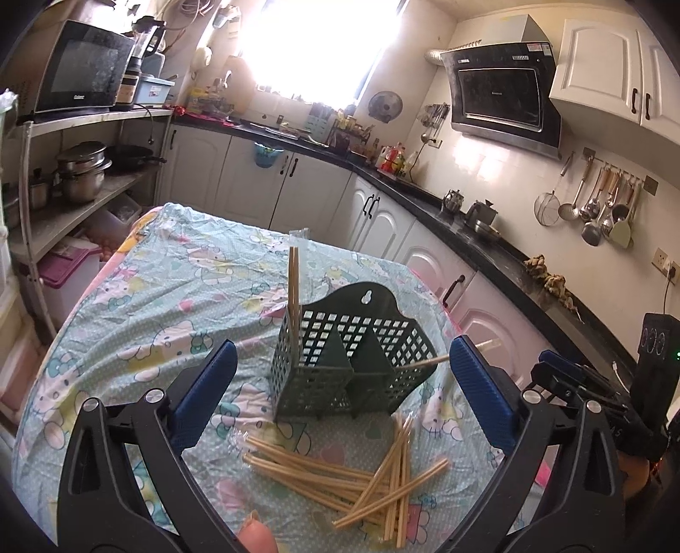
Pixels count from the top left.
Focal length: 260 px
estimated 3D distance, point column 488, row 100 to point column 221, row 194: 1.746m
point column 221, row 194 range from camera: 1.518m
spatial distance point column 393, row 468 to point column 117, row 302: 0.437m
